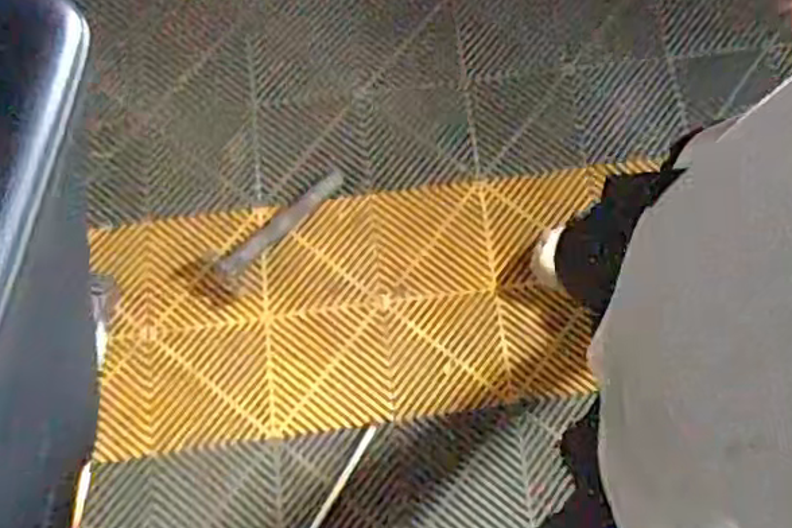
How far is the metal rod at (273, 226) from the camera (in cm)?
150.2
